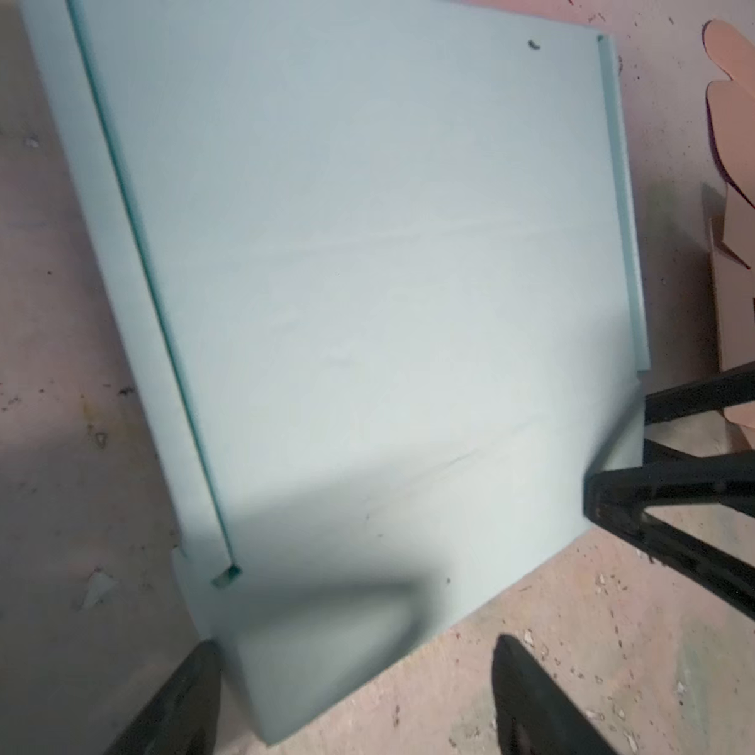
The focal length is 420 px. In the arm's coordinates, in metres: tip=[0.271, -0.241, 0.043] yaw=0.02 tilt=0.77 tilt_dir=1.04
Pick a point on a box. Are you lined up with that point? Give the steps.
Box: pixel (387, 294)
Going straight down, the gripper lands at: (344, 654)
Offset right in the image ≈ 0.005 m
Offset up in the image ≈ 0.077 m
Image right, in the arm's axes = (cos(yaw), sin(yaw)) = (cos(0.02), sin(0.02)) = (1.000, 0.020)
Image up, in the arm's axes = (-sin(yaw), cos(yaw)) = (-0.020, 1.000)
Move = offset right × image right + offset up × image up = 0.005 × (1.000, 0.020) + 0.077 × (-0.020, 1.000) = (0.003, 0.077) m
Goal = tip + move = (0.271, -0.241) + (0.003, 0.077) = (0.274, -0.164) m
Distance to move = √(0.003² + 0.077²) = 0.077 m
Lined up (within 0.02 m)? 0.077 ≥ 0.02, so no
